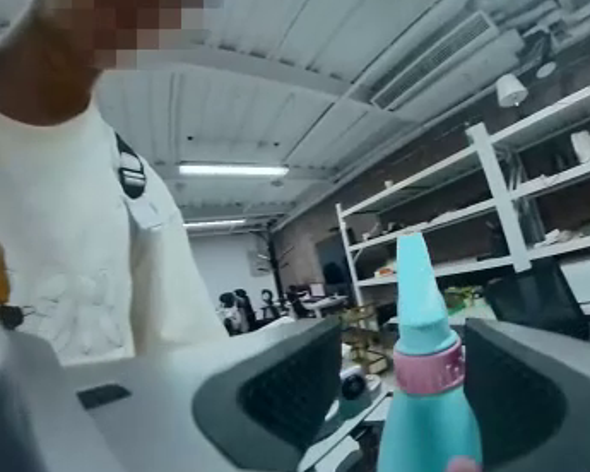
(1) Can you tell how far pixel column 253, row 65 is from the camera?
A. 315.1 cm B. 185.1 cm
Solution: B
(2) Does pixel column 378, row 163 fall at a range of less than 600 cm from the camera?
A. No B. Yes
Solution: B
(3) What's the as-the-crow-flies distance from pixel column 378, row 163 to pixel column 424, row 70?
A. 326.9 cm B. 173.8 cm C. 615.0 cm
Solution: B
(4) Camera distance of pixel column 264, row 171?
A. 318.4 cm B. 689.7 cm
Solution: A
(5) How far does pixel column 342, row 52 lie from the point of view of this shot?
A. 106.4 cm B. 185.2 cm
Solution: B
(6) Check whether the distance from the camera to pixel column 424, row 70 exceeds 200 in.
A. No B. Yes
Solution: A
